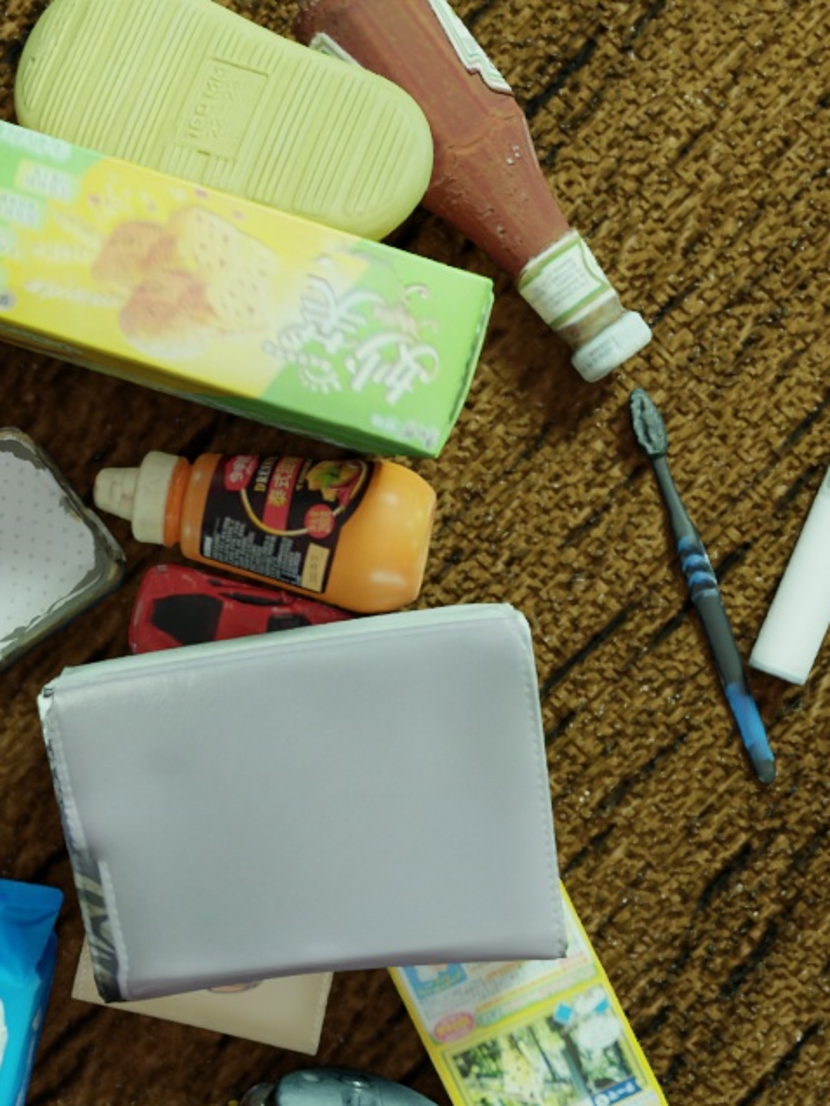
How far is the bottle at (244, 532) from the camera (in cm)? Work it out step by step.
Opposite edges: (93, 491), (430, 547)
Real span ~ 14.9 cm
Span in pixels = sqrt((430 - 93)**2 + (547 - 491)**2) = 342 px
Focal length ~ 1600 px
Distance = focal length * real span / span in pixels = 1600 * 14.9 / 342 = 69.7 cm
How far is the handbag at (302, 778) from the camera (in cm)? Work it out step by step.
Opposite edges: (65, 834), (550, 781)
Real span ~ 20.3 cm
Span in pixels = sqrt((550 - 65)**2 + (834 - 781)**2) = 488 px
Distance = focal length * real span / span in pixels = 1600 * 20.3 / 488 = 66.6 cm
